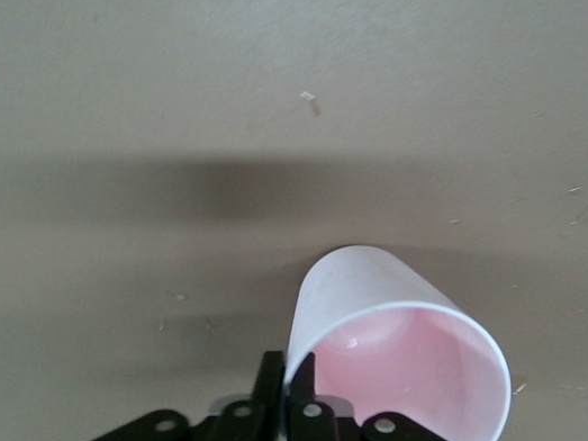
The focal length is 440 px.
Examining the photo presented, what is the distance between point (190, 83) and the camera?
186 mm

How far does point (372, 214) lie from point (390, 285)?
60 millimetres

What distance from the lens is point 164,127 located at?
191 millimetres

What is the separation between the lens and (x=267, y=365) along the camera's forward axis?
0.492 ft

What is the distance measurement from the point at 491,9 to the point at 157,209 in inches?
6.74

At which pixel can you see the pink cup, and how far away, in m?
(403,357), 0.203 m

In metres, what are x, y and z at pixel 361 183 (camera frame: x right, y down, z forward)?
(0.031, -0.017, 0.200)

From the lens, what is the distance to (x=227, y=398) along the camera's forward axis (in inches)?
8.85

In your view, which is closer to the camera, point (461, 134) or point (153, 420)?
point (153, 420)

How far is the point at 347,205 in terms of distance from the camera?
0.203m

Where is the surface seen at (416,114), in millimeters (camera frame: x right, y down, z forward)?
(55, -48, 192)

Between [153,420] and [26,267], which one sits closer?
[153,420]

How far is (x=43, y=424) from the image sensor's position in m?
0.230

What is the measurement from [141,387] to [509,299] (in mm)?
194

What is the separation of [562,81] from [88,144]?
213mm

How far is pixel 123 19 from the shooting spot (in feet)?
0.586

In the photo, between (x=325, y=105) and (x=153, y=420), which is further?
(x=325, y=105)

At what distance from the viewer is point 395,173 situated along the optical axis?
0.199 m
